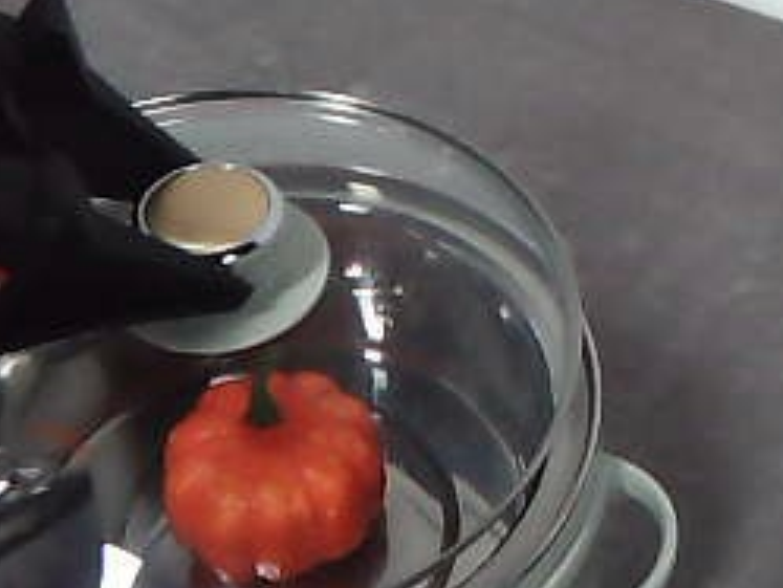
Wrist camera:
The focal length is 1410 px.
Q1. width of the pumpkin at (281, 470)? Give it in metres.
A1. 0.081 metres

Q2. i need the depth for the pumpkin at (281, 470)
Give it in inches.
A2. 20.3 inches

